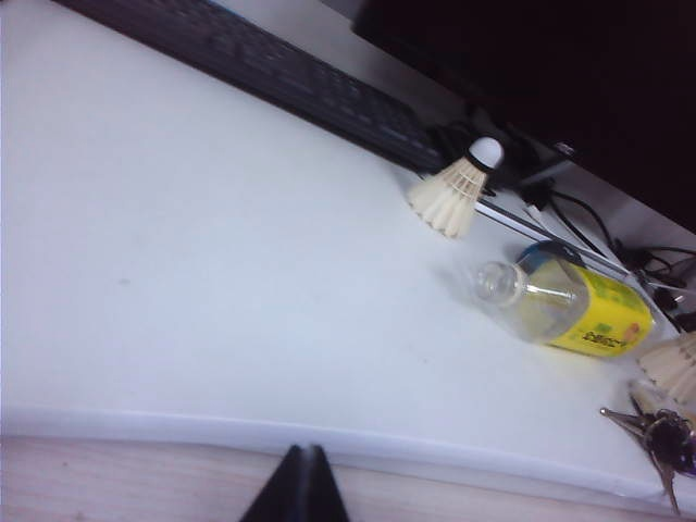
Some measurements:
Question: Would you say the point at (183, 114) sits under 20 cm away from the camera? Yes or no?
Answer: No

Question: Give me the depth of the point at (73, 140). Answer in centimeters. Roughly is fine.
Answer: 26 cm

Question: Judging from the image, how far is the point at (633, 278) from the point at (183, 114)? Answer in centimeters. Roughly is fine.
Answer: 61 cm

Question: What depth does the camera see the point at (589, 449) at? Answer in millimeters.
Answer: 317 mm

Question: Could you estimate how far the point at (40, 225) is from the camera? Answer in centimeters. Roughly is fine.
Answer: 21 cm

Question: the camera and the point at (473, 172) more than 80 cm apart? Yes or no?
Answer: No

